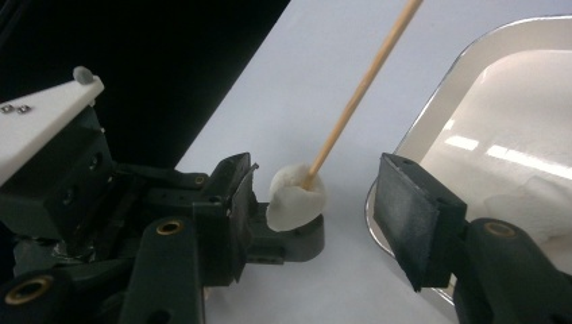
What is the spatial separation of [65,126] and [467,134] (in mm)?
204

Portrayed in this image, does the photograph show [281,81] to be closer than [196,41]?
Yes

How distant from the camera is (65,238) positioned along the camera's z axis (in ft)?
0.38

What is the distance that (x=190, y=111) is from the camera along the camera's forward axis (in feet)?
2.61

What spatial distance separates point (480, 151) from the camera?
162mm

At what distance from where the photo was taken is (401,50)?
24.0 cm

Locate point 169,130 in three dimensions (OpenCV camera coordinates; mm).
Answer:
(-319, -90, 807)

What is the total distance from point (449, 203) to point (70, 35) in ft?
2.86

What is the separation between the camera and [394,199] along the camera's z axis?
0.09 meters

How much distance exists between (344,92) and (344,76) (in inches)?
0.81

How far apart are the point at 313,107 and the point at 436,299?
192 mm

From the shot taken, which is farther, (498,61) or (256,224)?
(498,61)

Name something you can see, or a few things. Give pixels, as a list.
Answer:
- marshmallow [293, 199]

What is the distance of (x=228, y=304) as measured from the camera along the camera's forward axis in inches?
9.77

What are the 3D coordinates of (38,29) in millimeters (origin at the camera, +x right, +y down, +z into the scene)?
(-582, -316, 687)

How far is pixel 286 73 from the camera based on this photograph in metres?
0.35

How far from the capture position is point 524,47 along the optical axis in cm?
16.6
